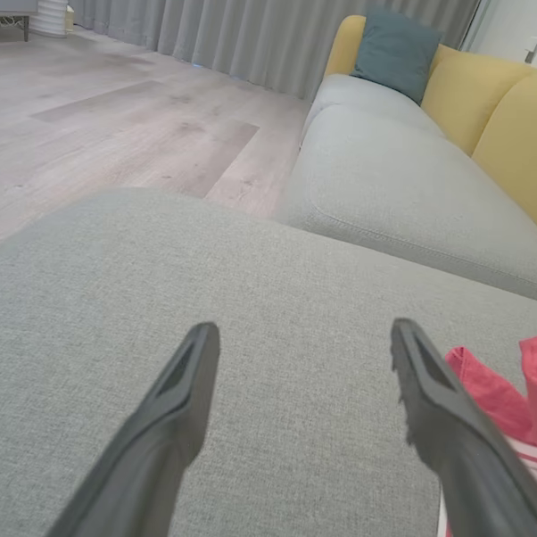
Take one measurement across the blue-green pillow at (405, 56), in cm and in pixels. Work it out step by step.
True size ≈ 42.4 cm
Opposite edges: (362, 42), (429, 65)
Size in the image = √((429 - 362)² + (65 - 42)²) = 71 px
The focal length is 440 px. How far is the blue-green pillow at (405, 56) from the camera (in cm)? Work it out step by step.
Distance from the camera = focal length · true size / size in the image = 440 · 42.4 / 71 = 262.8 cm
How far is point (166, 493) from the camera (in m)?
0.071
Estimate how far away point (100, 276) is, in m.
0.341
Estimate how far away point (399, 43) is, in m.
2.515
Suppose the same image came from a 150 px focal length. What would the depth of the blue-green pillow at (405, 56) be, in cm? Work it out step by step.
Distance from the camera = focal length · true size / size in the image = 150 · 42.4 / 71 = 89.6 cm
